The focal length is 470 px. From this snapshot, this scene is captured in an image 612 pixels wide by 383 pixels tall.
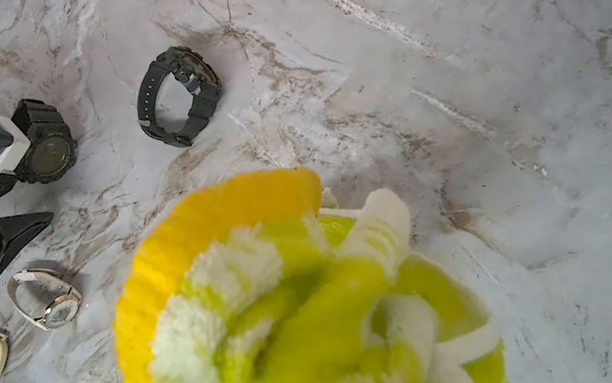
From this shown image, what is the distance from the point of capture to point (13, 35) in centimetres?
50.9

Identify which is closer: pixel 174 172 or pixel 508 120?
pixel 508 120

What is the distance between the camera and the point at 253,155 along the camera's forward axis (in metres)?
0.406

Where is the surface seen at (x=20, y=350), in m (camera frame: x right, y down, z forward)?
(-0.265, 0.135, 0.430)

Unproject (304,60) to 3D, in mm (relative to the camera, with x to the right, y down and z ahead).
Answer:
(-3, -108, 409)

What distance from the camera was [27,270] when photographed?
43.5 centimetres

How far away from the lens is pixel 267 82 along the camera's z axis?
415 millimetres

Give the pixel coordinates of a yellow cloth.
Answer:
[315, 341]

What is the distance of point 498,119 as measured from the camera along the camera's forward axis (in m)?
0.361

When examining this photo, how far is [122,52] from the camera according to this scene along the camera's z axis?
1.521 feet

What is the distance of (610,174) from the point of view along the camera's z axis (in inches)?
13.28

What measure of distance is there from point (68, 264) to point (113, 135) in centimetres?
12.0

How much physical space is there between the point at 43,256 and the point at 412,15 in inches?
15.62

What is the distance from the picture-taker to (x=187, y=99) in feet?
1.424

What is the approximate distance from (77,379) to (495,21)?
0.443 m

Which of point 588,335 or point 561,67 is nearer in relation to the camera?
point 588,335

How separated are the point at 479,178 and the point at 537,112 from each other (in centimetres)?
6.1

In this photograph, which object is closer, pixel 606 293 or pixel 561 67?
pixel 606 293
